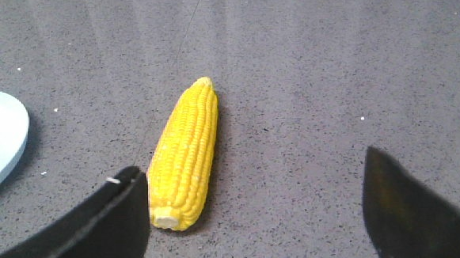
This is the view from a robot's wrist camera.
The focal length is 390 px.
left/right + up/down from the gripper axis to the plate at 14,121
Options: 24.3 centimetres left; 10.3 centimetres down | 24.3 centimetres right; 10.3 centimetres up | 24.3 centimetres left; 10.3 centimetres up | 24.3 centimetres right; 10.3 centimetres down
24.3 centimetres left; 10.3 centimetres down
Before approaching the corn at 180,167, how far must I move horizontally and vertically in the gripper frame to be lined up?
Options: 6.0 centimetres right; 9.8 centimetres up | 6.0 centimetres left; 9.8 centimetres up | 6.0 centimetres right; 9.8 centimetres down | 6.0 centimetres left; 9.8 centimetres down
6.0 centimetres left; 9.8 centimetres down
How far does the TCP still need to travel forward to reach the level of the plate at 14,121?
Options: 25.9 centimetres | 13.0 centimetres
25.9 centimetres
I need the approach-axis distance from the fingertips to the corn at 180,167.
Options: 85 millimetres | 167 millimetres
167 millimetres
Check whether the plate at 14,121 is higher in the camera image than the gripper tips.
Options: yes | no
yes
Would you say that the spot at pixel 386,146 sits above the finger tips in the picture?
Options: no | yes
yes
